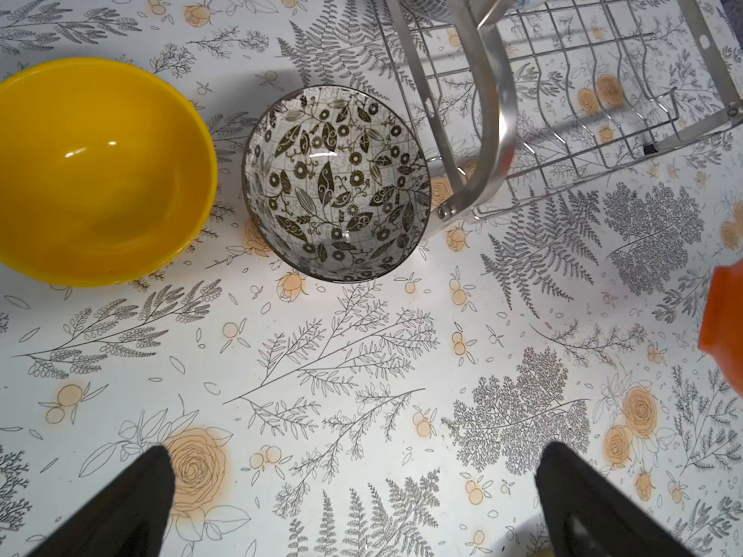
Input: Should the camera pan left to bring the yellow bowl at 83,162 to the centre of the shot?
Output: Yes.
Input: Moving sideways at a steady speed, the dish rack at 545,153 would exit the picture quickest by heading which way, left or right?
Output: Right.
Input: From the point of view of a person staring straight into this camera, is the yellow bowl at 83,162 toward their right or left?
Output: Right.
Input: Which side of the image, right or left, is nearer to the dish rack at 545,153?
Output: Right.
